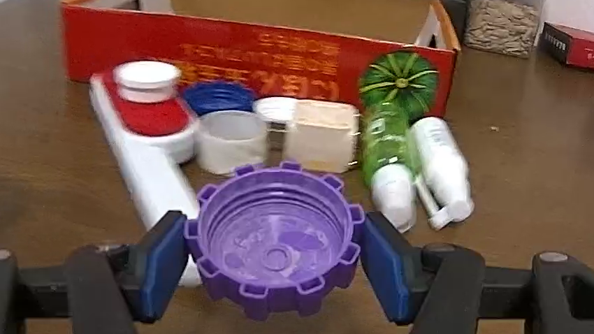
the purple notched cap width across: 44 millimeters
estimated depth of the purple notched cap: 141 millimeters
